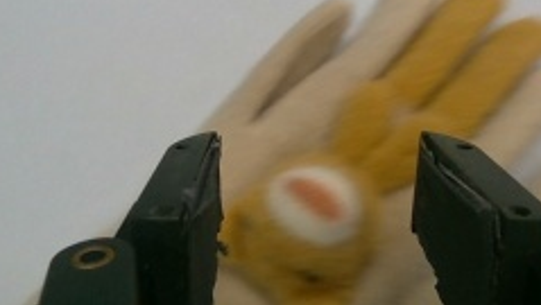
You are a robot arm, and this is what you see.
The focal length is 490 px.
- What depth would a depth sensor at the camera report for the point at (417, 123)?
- The point at (417, 123) sits about 14.7 centimeters away.
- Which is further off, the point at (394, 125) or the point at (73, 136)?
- The more distant is the point at (73, 136).
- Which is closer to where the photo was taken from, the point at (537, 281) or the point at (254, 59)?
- The point at (537, 281) is closest.
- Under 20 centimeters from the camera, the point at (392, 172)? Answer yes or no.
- Yes.
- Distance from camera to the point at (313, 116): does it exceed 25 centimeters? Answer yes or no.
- No.
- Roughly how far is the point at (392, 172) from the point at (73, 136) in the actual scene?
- Just about 11.2 centimeters.
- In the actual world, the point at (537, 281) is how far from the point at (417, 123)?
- Best guess: 8.4 centimeters.
